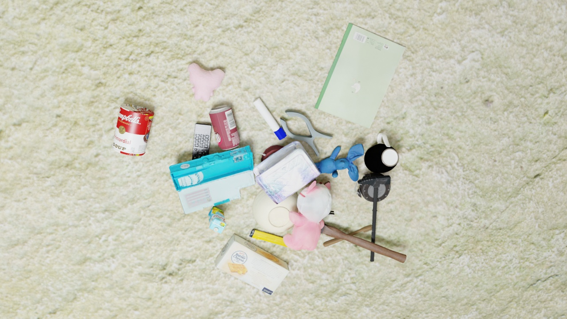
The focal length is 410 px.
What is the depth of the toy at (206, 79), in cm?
108.5
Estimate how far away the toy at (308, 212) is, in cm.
117.9
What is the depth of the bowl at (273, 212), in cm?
121.3
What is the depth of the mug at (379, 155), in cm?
118.2
